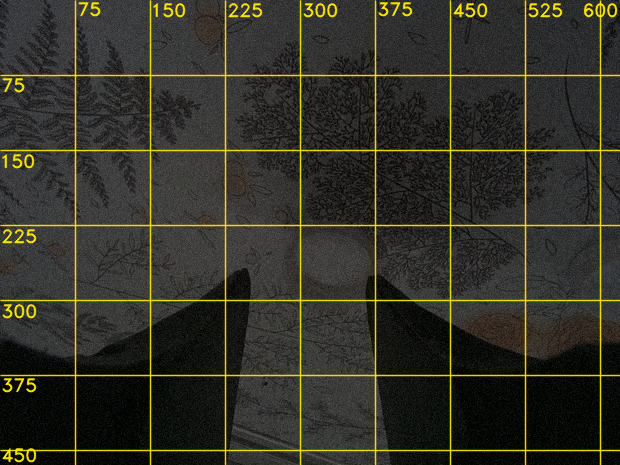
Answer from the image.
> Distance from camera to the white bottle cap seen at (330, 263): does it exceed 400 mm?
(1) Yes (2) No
(2)
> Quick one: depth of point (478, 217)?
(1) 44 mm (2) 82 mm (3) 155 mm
(3)
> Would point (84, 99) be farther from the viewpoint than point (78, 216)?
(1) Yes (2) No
(2)
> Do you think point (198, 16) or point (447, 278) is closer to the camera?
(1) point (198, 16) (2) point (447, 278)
(1)
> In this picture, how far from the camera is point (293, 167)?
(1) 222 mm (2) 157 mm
(2)
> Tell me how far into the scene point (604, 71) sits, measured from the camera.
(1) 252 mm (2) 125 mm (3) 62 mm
(2)
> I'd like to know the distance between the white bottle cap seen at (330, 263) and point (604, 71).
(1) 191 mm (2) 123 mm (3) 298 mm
(2)
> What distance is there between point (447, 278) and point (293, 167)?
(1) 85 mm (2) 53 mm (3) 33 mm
(1)
